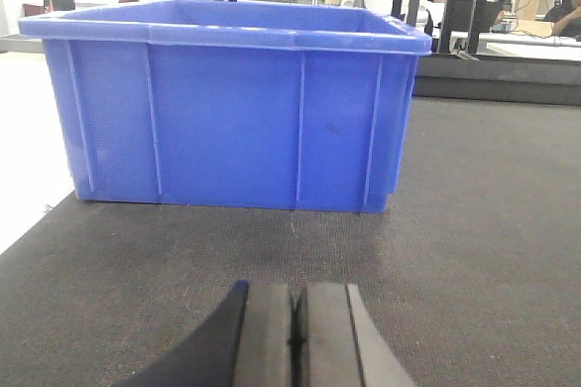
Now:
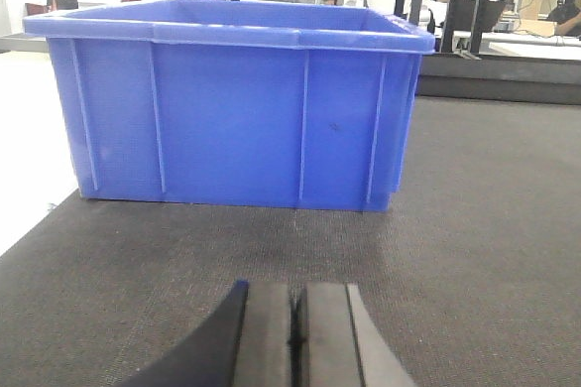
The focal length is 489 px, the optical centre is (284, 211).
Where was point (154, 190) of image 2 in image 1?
[150, 191]
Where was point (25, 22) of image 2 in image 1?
[20, 23]
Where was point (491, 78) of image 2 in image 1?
[488, 79]
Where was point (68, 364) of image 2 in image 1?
[63, 368]
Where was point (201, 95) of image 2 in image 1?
[198, 97]
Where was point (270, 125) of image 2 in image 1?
[266, 126]
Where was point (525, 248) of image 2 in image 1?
[523, 249]
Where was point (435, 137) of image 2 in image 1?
[433, 138]
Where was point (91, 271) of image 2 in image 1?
[87, 273]
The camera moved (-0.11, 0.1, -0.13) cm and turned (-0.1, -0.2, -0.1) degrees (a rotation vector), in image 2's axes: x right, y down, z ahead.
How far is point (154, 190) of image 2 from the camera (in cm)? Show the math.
Same point in image 1: (150, 191)
Lens distortion: small
Without the rotation = (150, 191) rotated by (0.1, 0.2, 0.1) degrees = (152, 190)
Disparity in x = 152 − 154 = -2 px, too small to triangulate
Estimated depth ≈ 48.3 cm
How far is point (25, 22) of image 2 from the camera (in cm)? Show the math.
Same point in image 1: (20, 23)
Lens distortion: small
Without the rotation = (20, 23) rotated by (0.1, 0.2, 0.1) degrees = (22, 22)
Disparity in x = 22 − 25 = -3 px, too small to triangulate
Estimated depth ≈ 39.6 cm
